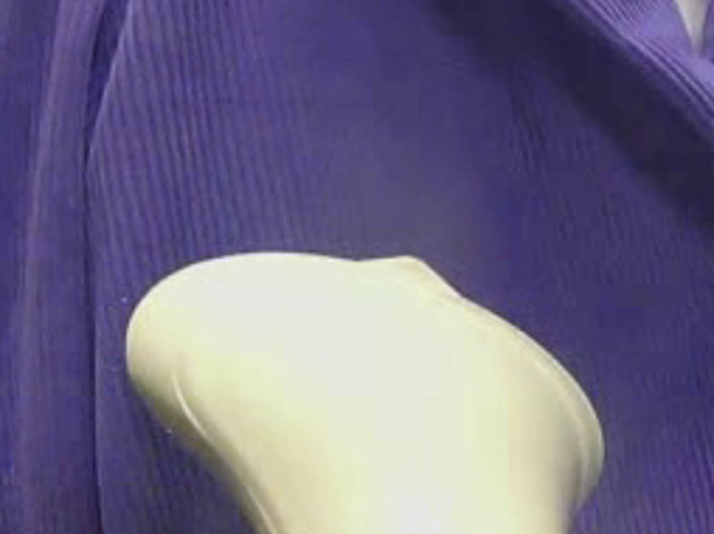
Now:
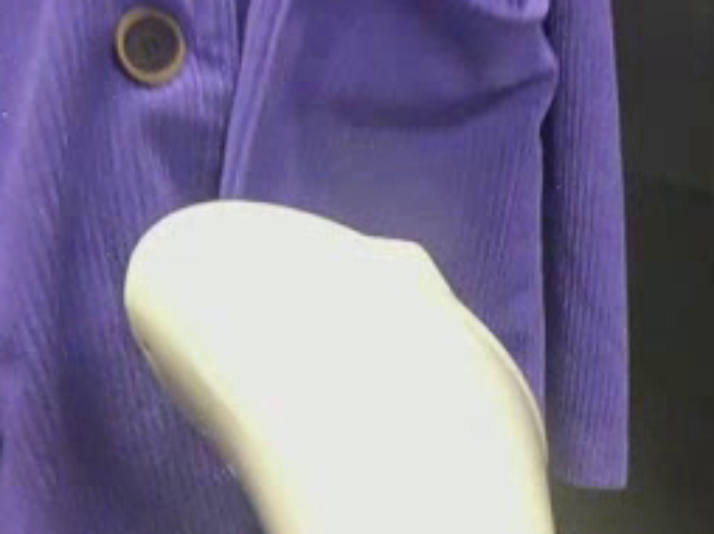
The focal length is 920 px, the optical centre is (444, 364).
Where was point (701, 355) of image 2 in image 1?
out of view
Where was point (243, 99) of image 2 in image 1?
out of view
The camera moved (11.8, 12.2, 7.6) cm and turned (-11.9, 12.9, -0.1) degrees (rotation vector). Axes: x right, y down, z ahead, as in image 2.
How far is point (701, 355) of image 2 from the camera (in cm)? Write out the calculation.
In image 1: out of view, so can't triangulate
Depth by eye: about 75.1 cm
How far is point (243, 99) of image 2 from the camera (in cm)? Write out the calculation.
In image 1: out of view, so can't triangulate
Depth by eye: about 23.3 cm
